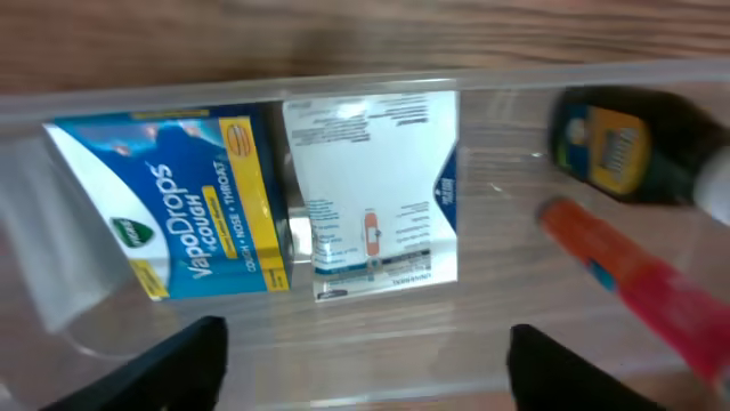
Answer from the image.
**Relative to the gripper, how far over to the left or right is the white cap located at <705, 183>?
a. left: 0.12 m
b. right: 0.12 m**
b. right: 0.12 m

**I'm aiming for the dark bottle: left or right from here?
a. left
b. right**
b. right

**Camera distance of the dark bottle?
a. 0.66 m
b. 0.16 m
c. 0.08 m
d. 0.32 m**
b. 0.16 m

